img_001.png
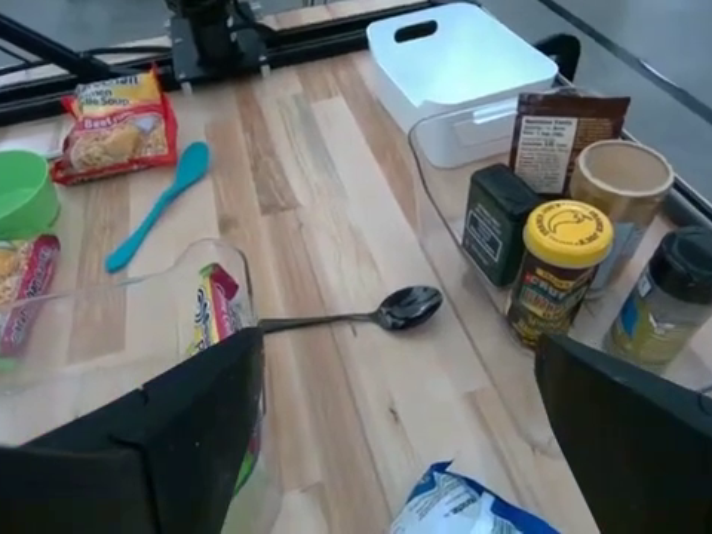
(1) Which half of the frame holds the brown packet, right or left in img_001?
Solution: right
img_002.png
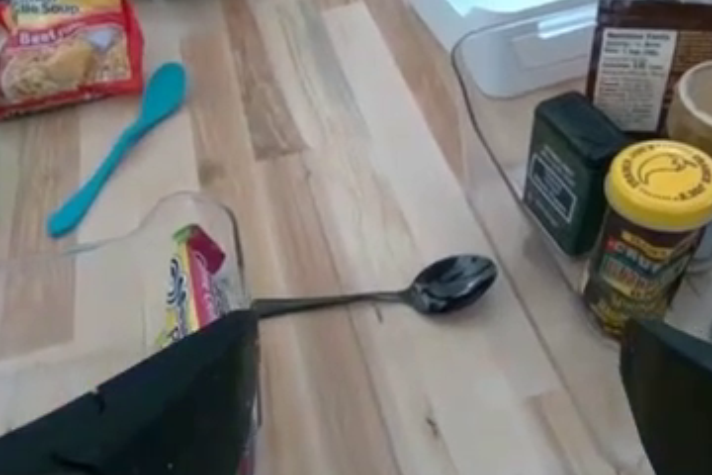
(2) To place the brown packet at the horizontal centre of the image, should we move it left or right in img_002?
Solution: left
